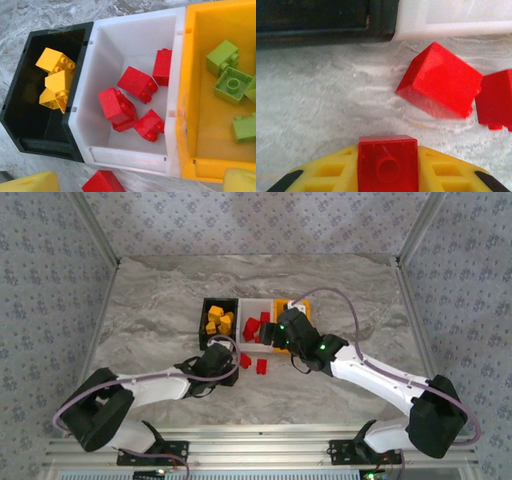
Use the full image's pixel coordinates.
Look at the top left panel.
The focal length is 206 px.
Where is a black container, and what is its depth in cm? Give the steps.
Pixel: (33, 134)
Edge pixels: (40, 155), (48, 29)
Size in pixels = sqrt((48 - 40)^2 + (155 - 29)^2) = 126 px
Actual size: about 18.2 cm
Distance from the camera = focal length * actual size / size in pixels = 206 * 18.2 / 126 = 29.8 cm
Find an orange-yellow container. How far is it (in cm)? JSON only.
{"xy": [185, 108], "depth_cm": 18.3}
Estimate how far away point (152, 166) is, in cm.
21.8
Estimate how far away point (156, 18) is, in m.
0.23
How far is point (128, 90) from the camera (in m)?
0.27
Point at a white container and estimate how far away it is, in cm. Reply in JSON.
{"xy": [128, 157], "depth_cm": 22.6}
